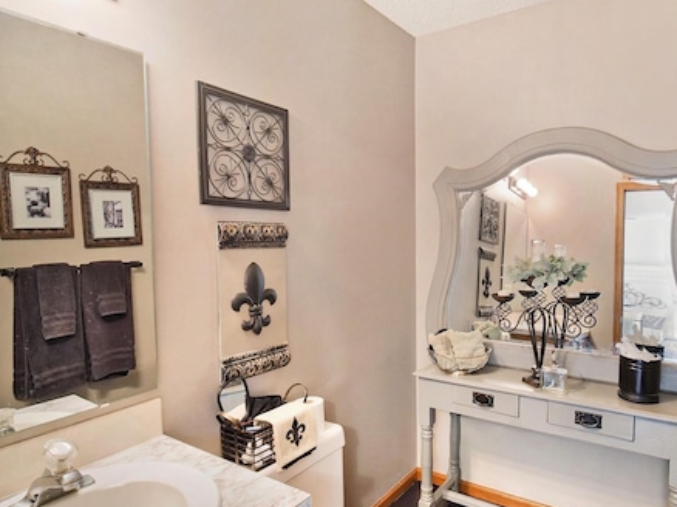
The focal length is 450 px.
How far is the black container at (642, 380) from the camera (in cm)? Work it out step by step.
Endpoints: (639, 359), (639, 403)
True span ≈ 17.8 cm
Apparent span = 403 − 359 = 44 px
Depth = focal length × true span / apparent span = 450 × 17.8 / 44 = 182.0 cm
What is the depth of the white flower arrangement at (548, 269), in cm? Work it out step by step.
Endpoints: (508, 276), (587, 266)
True span ≈ 36.4 cm
Apparent span = √((587 − 508)² + (276 − 266)²) = 80 px
Depth = focal length × true span / apparent span = 450 × 36.4 / 80 = 204.8 cm
